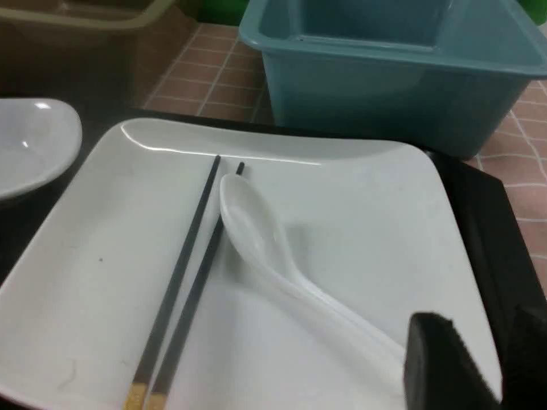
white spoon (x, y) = [269, 250]
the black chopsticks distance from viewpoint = 12 in
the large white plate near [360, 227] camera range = 13 in
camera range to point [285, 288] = 11 in
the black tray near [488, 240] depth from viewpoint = 12 in
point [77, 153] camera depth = 14 in
